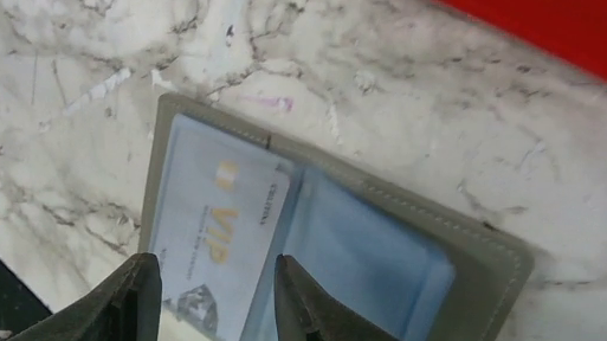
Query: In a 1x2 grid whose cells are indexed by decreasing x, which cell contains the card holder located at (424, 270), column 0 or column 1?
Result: Column 0.
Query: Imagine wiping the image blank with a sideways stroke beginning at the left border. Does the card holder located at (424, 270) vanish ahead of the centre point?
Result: No.
